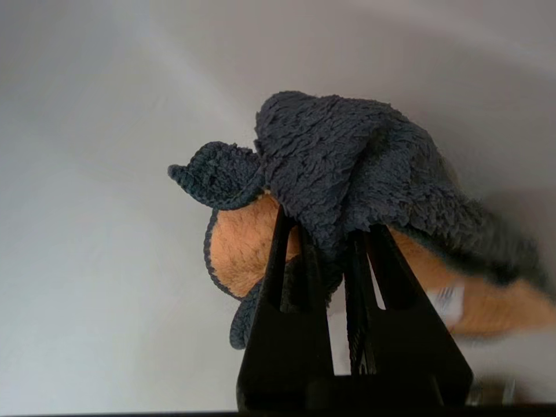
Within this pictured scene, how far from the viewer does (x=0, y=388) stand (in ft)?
0.642

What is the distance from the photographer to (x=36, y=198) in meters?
0.201

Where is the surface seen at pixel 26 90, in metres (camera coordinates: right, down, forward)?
(-0.121, -0.057, 0.185)

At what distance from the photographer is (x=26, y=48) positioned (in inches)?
7.05

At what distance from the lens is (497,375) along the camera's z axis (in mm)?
196

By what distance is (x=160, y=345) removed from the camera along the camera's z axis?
218 mm

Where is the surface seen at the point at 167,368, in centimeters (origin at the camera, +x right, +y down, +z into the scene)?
(-6.3, 9.2, 21.6)

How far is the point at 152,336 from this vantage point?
21.8 centimetres

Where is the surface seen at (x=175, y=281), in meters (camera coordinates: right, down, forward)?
(-0.061, 0.043, 0.223)

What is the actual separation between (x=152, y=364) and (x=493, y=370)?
0.192 meters

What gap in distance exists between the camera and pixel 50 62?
0.188m

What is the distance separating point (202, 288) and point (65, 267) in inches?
2.94

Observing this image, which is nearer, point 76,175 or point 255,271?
point 255,271

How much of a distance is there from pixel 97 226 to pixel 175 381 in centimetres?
9.9

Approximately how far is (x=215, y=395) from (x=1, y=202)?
15.1 centimetres

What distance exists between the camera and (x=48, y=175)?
0.663ft

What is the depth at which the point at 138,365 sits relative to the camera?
0.215 meters

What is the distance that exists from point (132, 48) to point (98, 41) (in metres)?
0.016

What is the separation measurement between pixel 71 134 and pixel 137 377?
14.0cm

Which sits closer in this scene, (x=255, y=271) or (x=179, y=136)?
(x=255, y=271)
